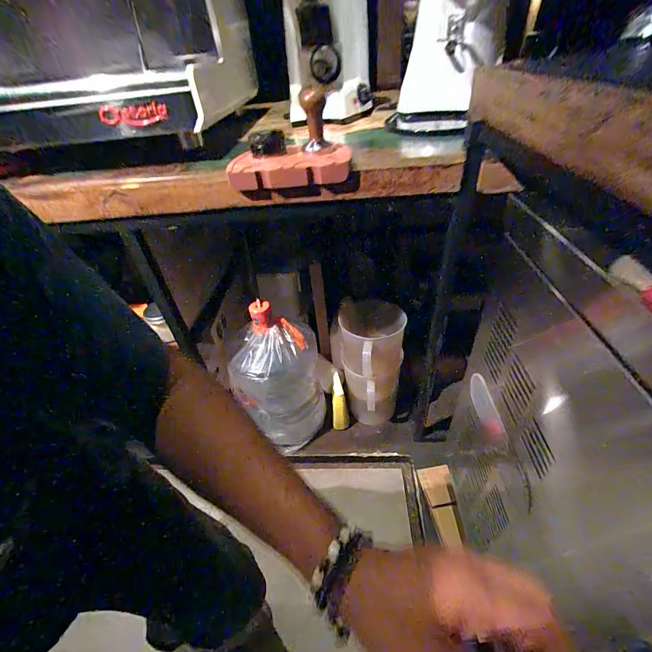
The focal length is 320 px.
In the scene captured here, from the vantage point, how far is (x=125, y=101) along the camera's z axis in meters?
0.498

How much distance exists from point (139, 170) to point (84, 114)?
115mm

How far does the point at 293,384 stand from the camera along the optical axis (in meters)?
0.915

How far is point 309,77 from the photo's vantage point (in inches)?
31.17

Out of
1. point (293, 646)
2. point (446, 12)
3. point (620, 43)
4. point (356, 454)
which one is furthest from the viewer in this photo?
point (356, 454)

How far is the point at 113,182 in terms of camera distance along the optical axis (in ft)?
1.785

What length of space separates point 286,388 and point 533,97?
31.00 inches

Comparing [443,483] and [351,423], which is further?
[351,423]

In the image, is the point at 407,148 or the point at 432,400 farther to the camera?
the point at 432,400

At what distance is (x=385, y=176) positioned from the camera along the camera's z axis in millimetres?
530

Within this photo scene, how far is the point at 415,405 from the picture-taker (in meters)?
1.059

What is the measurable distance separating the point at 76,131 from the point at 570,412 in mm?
1249

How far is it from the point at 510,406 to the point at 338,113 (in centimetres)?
90.6

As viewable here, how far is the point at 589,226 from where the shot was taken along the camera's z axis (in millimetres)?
607

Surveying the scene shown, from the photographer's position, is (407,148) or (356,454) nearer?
(407,148)

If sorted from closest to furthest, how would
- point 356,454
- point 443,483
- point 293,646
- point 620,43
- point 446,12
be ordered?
point 620,43, point 446,12, point 293,646, point 443,483, point 356,454

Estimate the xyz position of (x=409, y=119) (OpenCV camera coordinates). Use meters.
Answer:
(0.181, -0.446, 0.699)

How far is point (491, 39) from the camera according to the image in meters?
0.632

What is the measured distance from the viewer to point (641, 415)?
0.785 meters

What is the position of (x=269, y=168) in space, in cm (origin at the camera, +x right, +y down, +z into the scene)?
(-9.3, -25.9, 53.5)

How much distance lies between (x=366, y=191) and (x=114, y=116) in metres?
0.431

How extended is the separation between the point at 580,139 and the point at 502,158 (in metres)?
0.118

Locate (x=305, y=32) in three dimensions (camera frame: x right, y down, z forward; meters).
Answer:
(-0.038, -0.547, 0.604)
